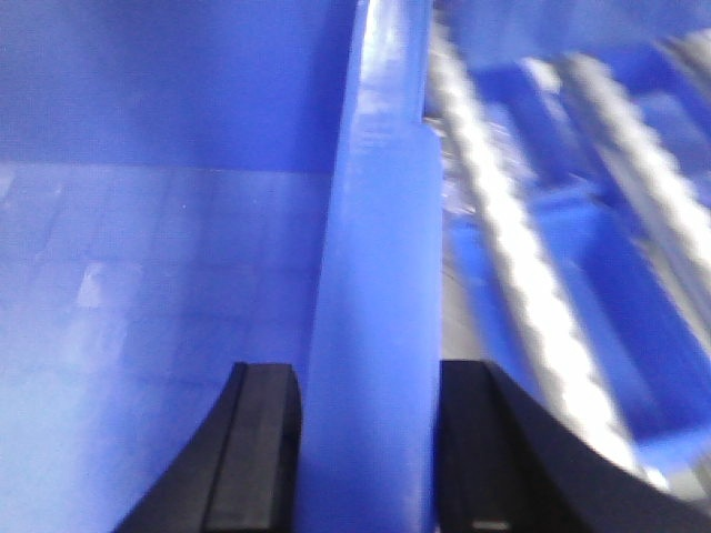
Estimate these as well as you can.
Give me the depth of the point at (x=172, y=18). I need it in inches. 9.9
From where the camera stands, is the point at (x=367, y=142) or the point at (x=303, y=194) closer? point at (x=367, y=142)
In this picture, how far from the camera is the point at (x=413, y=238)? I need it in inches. 4.4
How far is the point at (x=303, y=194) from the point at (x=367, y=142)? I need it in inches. 8.0
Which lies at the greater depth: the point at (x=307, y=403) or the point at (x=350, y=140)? point at (x=350, y=140)
